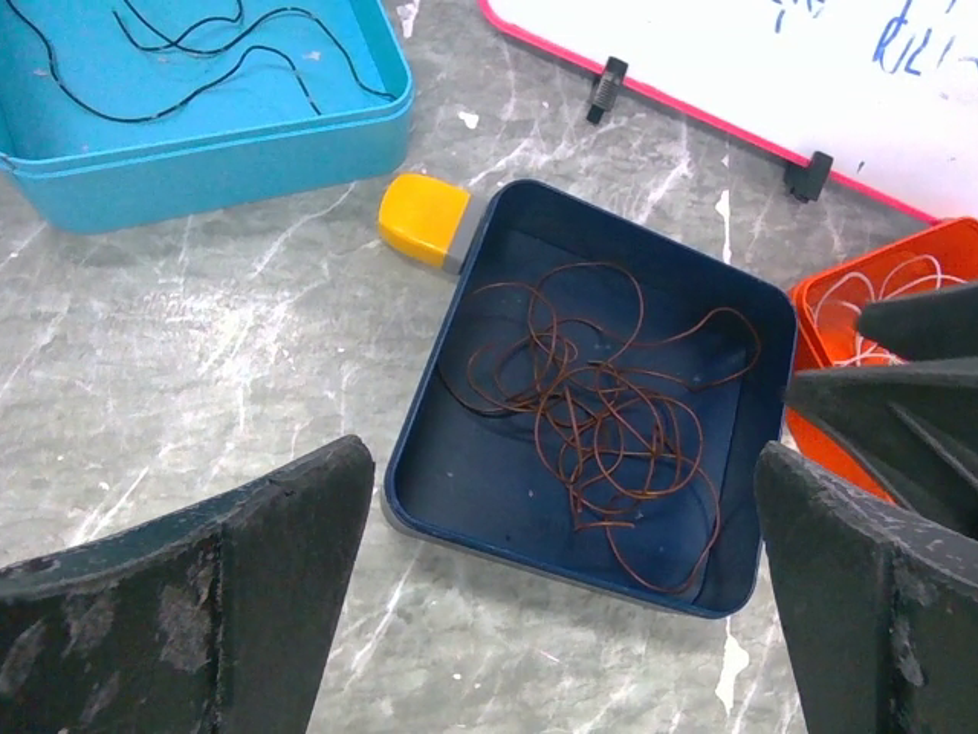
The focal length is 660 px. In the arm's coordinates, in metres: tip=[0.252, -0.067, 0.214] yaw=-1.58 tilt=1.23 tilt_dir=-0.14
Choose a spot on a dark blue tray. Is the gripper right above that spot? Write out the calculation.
Dark blue tray: at (474, 496)
Going straight down, the gripper lands at: (438, 525)
Gap right in the picture ≈ 0.017 m
Gap up in the picture ≈ 0.016 m
Picture right, in the arm's axes = (cos(yaw), sin(yaw)) = (cos(-1.58), sin(-1.58)) = (-0.009, -1.000)
Picture up, in the arm's axes = (-sin(yaw), cos(yaw)) = (1.000, -0.009)
Move = gap right · picture right + gap up · picture up = 0.017 · (-0.009, -1.000) + 0.016 · (1.000, -0.009) = (0.016, -0.017) m
New position = tip + move = (0.252, -0.067) + (0.016, -0.017) = (0.268, -0.084) m
Length of the move = √(0.016² + (-0.017)²) = 0.023 m
Lined up (within 0.02 m)? 0.023 ≥ 0.02, so no
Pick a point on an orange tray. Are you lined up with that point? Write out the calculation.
Orange tray: at (897, 271)
Going straight down, the gripper lands at: (438, 525)
Gap right in the picture ≈ 0.300 m
Gap up in the picture ≈ 0.185 m
Picture right, in the arm's axes = (cos(yaw), sin(yaw)) = (cos(-1.58), sin(-1.58)) = (-0.009, -1.000)
Picture up, in the arm's axes = (-sin(yaw), cos(yaw)) = (1.000, -0.009)
Move = gap right · picture right + gap up · picture up = 0.300 · (-0.009, -1.000) + 0.185 · (1.000, -0.009) = (0.182, -0.302) m
New position = tip + move = (0.252, -0.067) + (0.182, -0.302) = (0.434, -0.369) m
Length of the move = √(0.182² + (-0.302)²) = 0.353 m
Lined up (within 0.02 m)? 0.353 ≥ 0.02, so no
